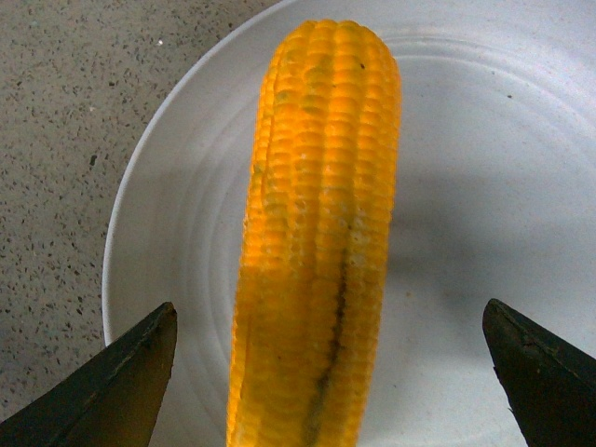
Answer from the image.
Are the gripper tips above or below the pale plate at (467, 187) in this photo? below
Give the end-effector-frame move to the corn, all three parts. 0.2 cm left / 1.6 cm up / 1.0 cm forward
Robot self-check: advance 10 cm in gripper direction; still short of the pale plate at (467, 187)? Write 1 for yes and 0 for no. 0
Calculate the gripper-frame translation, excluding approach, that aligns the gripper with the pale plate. 5.8 cm right / 1.1 cm up
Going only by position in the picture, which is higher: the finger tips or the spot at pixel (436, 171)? the spot at pixel (436, 171)
